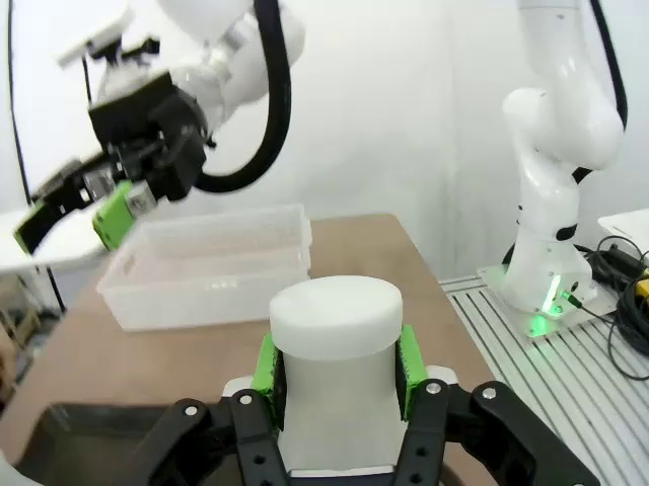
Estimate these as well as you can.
the point at column 523, row 132 depth estimate: 21.4 inches
the point at column 85, row 216 distance to camera: 39.3 inches
the point at column 66, row 175 depth: 9.1 inches
closer to camera (the point at column 206, row 81 vs the point at column 496, row 274): the point at column 206, row 81
camera-to-point at column 56, row 32 distance: 41.1 inches
depth at the point at column 265, row 231: 23.2 inches
